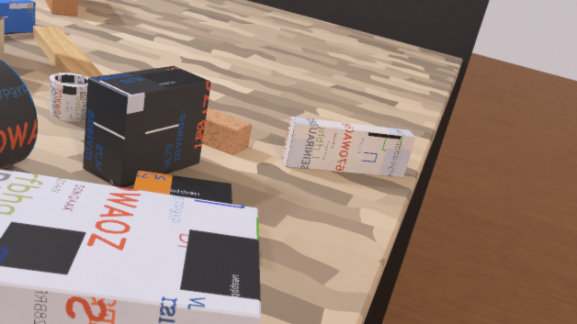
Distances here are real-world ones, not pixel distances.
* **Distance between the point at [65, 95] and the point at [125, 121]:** 11.4 cm
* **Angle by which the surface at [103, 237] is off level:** 0°
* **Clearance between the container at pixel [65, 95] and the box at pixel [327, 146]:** 14.8 cm
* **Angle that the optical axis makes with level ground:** 22°
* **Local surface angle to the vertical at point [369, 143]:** 0°
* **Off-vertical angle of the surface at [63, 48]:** 90°
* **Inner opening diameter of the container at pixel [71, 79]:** 2.3 cm
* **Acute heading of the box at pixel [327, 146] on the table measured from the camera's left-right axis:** 13°
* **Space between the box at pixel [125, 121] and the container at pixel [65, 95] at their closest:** 6.3 cm
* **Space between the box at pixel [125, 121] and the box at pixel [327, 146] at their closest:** 6.6 cm
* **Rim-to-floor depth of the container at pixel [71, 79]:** 2.4 cm
